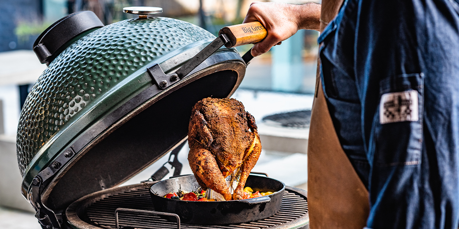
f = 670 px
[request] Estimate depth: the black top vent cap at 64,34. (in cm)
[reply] approximately 149.0cm
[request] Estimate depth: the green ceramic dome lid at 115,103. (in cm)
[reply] approximately 132.3cm
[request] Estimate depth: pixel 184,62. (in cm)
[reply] approximately 136.6cm
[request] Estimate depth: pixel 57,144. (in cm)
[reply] approximately 132.2cm
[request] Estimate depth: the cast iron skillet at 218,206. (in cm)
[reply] approximately 141.2cm
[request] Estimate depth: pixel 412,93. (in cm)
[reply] approximately 93.9cm
